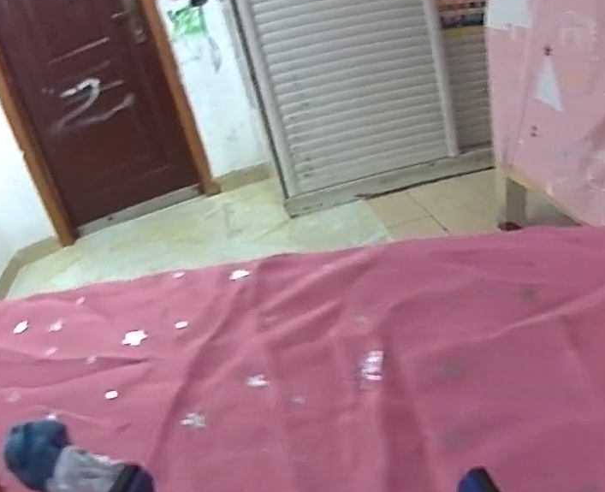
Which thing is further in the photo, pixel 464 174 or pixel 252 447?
pixel 464 174

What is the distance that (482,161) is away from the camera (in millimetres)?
2264

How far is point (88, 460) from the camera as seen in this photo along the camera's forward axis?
0.18 m

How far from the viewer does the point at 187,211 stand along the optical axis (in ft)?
8.54

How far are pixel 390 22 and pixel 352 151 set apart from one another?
57.2 cm

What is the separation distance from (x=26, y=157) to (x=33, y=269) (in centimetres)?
59.7

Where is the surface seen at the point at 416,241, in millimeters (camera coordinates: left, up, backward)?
(-67, 4, -310)

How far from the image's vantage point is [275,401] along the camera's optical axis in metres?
0.22

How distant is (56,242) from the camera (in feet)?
8.87

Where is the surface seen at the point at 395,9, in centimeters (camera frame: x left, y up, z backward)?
(-36.0, 95.7, -193.9)

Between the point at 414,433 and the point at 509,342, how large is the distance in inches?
2.57

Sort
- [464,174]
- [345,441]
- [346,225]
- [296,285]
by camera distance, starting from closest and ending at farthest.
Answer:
[345,441]
[296,285]
[346,225]
[464,174]

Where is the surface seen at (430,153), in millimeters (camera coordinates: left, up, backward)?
(-554, 417, -2248)

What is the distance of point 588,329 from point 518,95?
56.55 inches

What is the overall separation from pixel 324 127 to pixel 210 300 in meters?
1.89

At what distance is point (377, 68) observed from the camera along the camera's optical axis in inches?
80.28

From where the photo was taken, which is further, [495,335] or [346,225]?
[346,225]

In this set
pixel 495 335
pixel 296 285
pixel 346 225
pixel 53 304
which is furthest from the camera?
pixel 346 225

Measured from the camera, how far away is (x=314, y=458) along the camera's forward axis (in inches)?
7.43

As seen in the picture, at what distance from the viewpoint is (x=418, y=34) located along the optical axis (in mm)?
2001

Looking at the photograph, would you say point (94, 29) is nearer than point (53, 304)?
No

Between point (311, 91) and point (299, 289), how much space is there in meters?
1.86

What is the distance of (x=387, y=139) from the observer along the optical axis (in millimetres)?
2183
